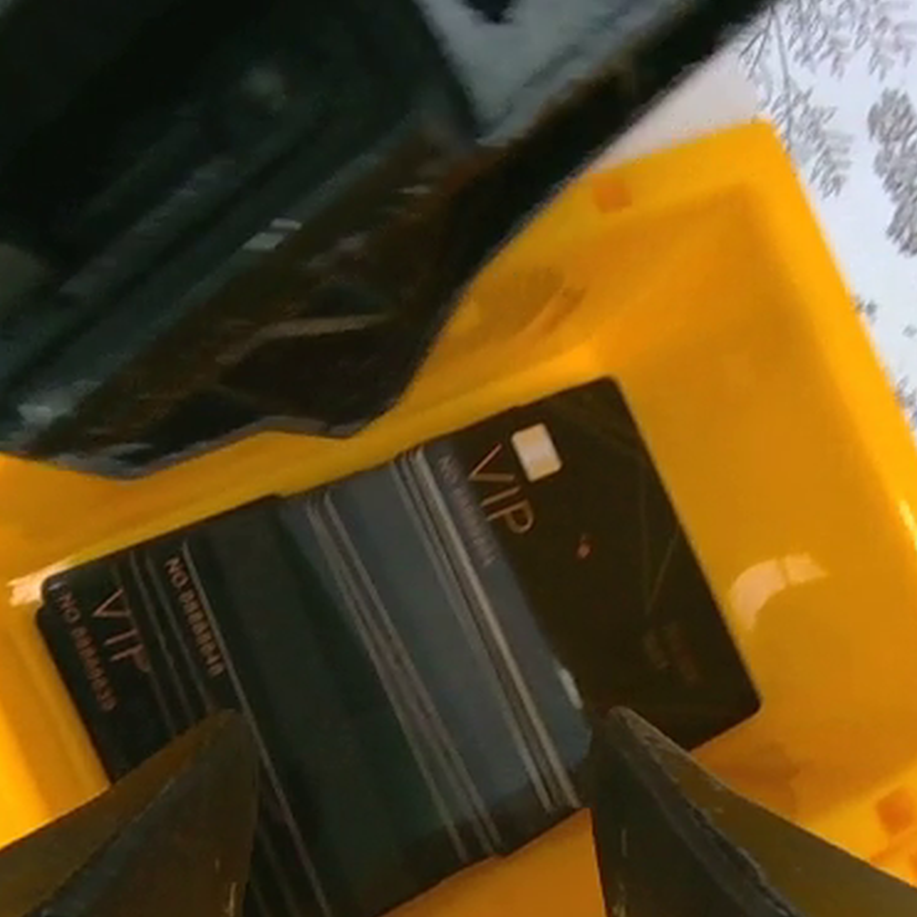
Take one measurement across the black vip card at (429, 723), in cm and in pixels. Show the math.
True span: about 8.6 cm
Edge pixels: (319, 488), (492, 855)
Span in pixels = sqrt((492 - 319)^2 + (855 - 488)^2) = 406 px
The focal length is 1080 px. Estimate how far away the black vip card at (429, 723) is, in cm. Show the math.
Distance from the camera = focal length * true span / span in pixels = 1080 * 8.6 / 406 = 22.9 cm
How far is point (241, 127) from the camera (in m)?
0.09
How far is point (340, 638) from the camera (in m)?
0.23
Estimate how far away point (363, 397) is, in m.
0.15
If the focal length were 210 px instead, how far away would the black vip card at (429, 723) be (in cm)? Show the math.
Distance from the camera = focal length * true span / span in pixels = 210 * 8.6 / 406 = 4.4 cm
